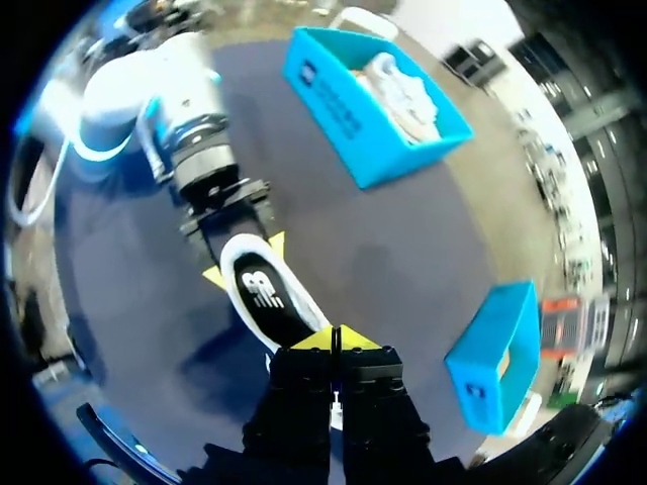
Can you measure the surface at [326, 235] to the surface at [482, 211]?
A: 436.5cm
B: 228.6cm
B
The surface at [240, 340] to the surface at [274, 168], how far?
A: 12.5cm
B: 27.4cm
B
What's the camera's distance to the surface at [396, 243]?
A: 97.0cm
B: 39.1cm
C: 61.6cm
B
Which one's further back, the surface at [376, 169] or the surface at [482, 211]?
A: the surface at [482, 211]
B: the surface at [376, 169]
A
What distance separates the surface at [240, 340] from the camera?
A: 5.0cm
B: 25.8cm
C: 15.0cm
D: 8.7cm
B
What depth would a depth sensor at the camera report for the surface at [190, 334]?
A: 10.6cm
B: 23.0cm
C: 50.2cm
B
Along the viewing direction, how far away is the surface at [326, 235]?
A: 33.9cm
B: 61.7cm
A
